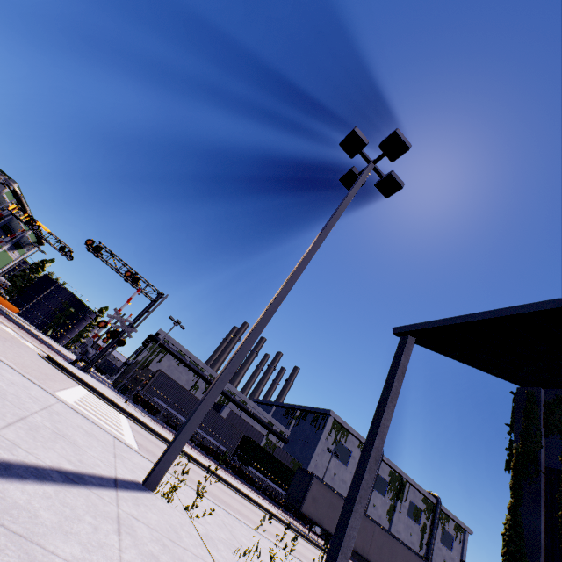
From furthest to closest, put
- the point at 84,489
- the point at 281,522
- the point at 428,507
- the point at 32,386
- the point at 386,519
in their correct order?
the point at 428,507
the point at 386,519
the point at 281,522
the point at 32,386
the point at 84,489

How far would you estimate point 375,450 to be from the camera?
18.3ft

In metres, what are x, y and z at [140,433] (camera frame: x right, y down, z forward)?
(-6.34, 6.90, 12.72)

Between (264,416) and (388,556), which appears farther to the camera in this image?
(264,416)

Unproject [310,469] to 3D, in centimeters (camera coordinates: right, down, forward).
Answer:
(456, 2922, 4359)

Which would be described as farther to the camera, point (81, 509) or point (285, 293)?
point (285, 293)

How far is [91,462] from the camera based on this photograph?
10.9 feet

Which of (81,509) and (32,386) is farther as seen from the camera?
(32,386)

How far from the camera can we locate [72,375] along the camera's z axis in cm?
1475

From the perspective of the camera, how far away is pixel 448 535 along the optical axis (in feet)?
178

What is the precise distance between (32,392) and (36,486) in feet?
11.3

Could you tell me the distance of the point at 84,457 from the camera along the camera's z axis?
131 inches

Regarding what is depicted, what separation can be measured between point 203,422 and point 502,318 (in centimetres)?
3258

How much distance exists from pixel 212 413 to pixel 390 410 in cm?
3039

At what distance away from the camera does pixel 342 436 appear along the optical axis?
48.6 meters

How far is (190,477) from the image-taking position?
10359 mm

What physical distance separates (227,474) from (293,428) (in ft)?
101

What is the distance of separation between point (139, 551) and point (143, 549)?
10cm

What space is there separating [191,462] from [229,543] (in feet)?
47.5

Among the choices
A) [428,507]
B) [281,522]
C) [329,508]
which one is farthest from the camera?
[428,507]

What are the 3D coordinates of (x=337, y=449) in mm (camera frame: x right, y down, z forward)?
(9581, 28444, 47531)

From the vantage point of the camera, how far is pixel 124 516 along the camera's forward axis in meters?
2.53

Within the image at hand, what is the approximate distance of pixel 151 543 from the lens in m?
2.39
